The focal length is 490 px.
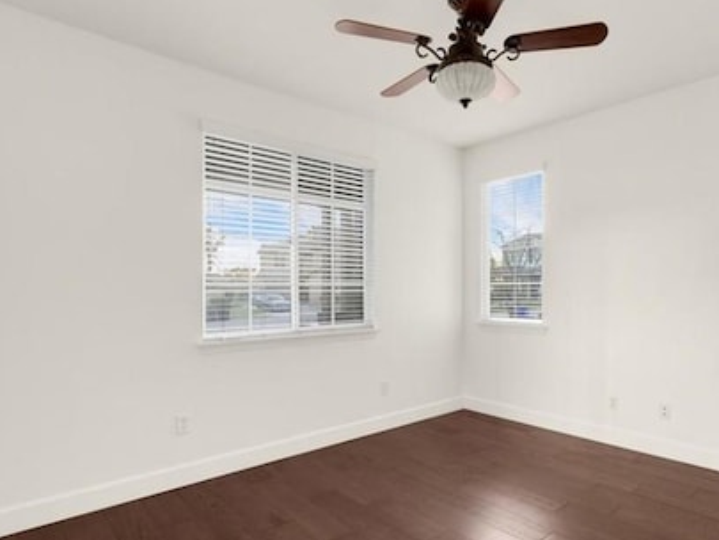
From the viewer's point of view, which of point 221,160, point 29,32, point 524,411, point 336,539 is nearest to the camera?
point 336,539

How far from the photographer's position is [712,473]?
10.2 feet

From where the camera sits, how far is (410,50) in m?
3.12

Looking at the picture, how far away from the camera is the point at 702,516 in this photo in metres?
2.52

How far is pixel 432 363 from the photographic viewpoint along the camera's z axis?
483cm

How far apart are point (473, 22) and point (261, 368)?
2.62 metres

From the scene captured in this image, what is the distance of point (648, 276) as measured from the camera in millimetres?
3651

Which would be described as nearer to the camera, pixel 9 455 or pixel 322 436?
pixel 9 455

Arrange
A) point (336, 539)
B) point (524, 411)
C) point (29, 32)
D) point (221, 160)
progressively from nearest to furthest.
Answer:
point (336, 539) → point (29, 32) → point (221, 160) → point (524, 411)

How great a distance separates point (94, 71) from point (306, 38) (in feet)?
4.08

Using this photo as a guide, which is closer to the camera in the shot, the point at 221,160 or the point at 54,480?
the point at 54,480

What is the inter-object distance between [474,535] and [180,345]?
2157mm

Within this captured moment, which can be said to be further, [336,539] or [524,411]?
[524,411]

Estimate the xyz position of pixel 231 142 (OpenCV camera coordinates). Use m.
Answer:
(-0.89, -0.88, 3.62)

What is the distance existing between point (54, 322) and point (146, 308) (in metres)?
0.48

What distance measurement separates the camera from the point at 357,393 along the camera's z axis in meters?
4.19

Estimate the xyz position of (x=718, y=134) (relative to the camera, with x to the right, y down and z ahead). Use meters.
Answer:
(2.52, -0.94, 3.31)

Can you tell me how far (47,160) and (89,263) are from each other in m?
0.59

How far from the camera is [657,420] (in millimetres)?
3511

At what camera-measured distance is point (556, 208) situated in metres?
4.31

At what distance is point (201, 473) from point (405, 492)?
1377 mm

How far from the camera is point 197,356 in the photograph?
132 inches

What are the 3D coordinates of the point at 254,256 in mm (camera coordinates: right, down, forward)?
(-756, -85, 3681)
